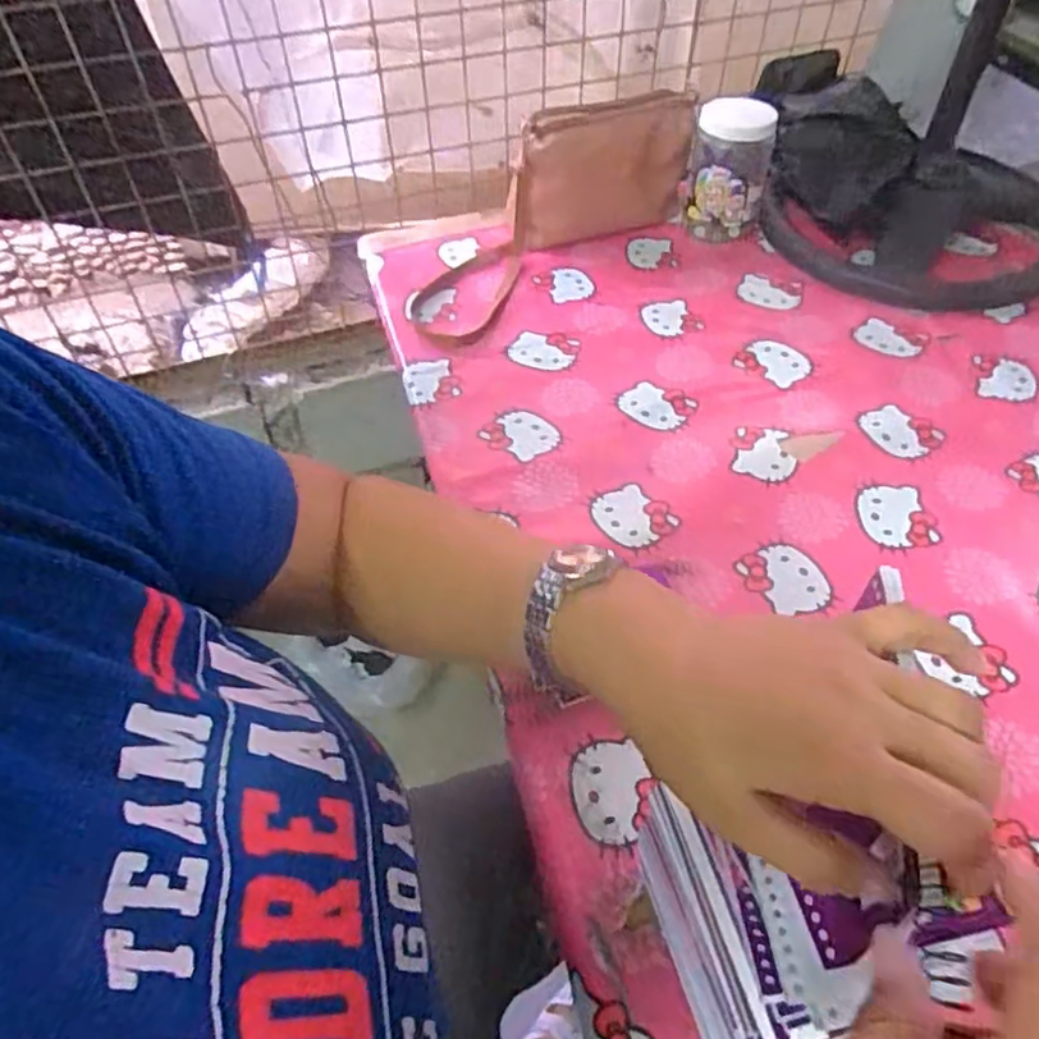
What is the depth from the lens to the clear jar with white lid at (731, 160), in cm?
104.7
